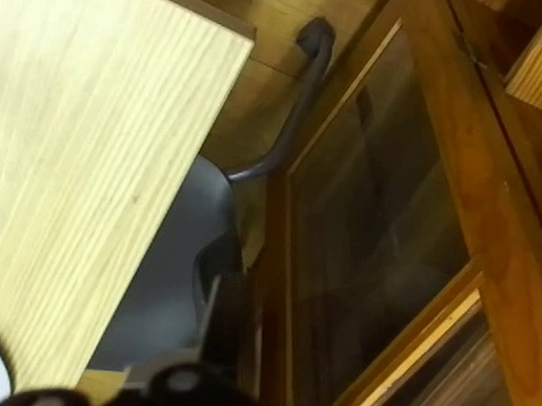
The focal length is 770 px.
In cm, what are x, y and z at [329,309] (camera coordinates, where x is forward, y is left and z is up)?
(95.1, -7.4, -13.3)

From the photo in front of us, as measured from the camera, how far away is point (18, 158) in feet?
2.11

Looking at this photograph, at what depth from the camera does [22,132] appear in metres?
0.63

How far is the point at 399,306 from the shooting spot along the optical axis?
0.81m

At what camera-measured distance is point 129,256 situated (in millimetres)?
703

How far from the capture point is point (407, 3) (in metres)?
1.15

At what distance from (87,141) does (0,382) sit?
0.30 meters

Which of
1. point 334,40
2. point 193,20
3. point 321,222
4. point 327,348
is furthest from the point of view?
point 334,40

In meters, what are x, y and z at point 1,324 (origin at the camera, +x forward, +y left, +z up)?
(0.754, 0.258, -0.117)

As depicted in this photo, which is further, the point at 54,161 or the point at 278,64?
the point at 278,64

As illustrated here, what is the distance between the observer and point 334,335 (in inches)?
35.69

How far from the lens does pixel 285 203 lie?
120.2 cm

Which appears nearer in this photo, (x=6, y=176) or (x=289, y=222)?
(x=6, y=176)

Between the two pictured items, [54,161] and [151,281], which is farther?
[151,281]

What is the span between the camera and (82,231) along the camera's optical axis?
2.254 feet

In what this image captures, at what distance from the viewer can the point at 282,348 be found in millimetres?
935

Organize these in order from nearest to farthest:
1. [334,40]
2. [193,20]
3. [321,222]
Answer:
[193,20], [321,222], [334,40]

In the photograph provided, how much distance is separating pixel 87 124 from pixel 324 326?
432mm

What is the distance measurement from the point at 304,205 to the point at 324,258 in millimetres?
150

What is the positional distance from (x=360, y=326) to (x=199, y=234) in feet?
0.77

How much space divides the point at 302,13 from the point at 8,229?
873 millimetres

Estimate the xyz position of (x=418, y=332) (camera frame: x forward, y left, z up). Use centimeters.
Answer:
(70.0, -13.6, -12.0)

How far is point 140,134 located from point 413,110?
50.4 cm
